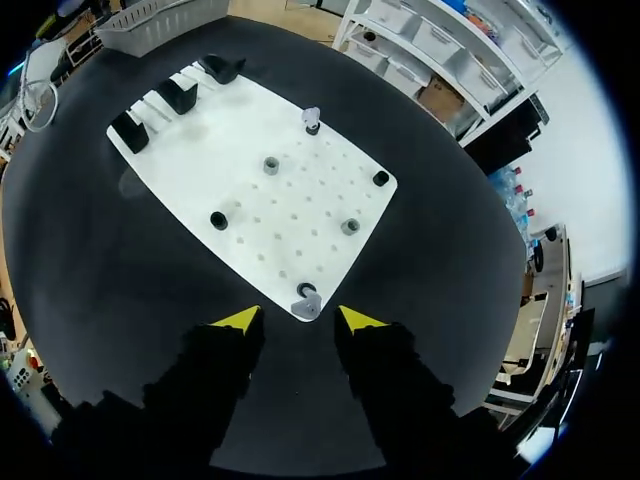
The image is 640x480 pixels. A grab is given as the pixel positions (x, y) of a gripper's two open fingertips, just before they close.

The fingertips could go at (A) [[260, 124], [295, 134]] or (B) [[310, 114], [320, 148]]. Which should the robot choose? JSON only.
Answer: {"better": "B", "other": "finger_hits_object"}

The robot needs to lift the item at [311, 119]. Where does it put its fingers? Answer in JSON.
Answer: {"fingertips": [[291, 123], [325, 134]]}

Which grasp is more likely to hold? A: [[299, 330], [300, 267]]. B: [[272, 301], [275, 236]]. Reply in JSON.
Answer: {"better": "A", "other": "finger_hits_object"}

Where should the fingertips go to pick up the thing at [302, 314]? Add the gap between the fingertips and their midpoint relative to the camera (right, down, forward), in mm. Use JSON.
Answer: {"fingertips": [[277, 290], [325, 312]], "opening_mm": 39, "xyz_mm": [-4, 48, 144]}

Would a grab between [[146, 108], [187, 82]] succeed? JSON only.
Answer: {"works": true}

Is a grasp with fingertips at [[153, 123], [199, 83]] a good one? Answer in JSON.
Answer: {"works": true}

